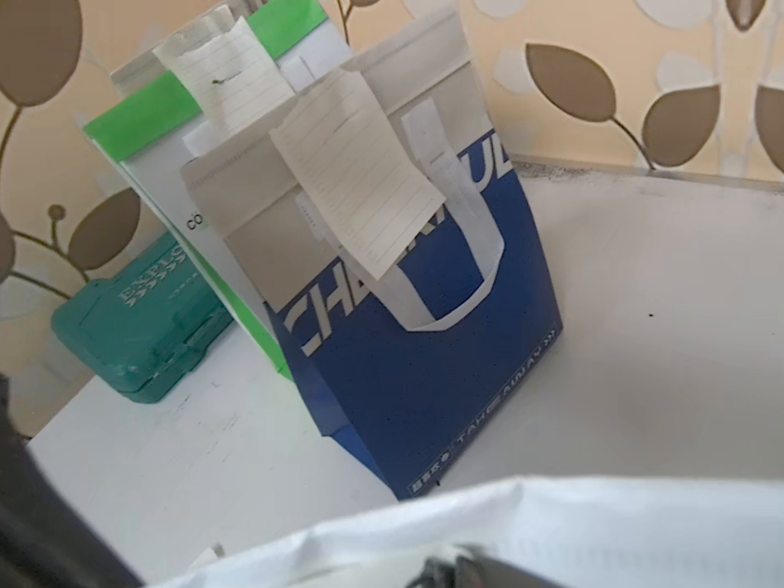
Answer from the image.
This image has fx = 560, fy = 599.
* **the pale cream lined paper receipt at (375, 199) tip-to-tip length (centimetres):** 10.1
